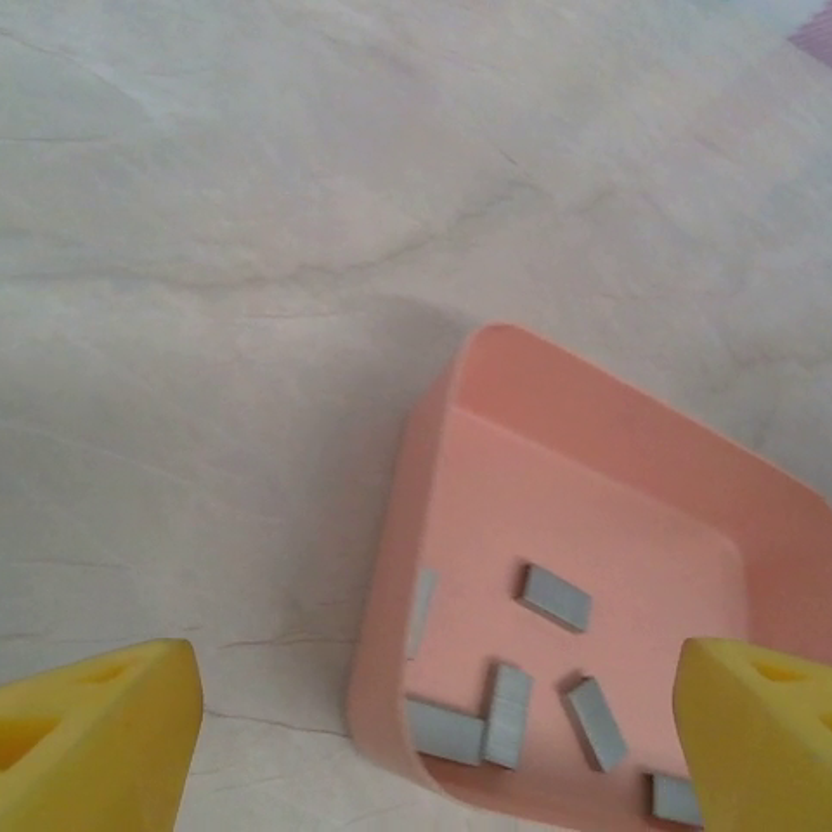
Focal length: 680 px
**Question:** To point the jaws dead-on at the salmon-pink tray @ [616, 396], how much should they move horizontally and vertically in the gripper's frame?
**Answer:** 61 mm right; 21 mm down.

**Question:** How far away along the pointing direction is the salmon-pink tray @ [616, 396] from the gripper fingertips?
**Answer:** 139 mm.

